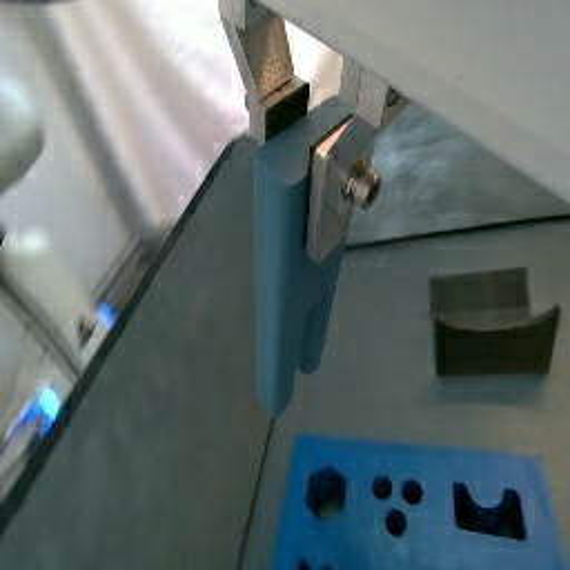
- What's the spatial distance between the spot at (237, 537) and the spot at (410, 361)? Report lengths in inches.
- Approximately 10.7 inches.
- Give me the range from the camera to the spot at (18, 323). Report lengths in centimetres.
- Approximately 44.2 centimetres.
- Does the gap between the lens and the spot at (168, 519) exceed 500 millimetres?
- No.
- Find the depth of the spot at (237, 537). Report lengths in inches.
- Approximately 15.0 inches.
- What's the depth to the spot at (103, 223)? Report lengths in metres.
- Approximately 0.993 metres.
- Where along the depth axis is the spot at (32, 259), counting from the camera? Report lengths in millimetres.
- Approximately 468 millimetres.
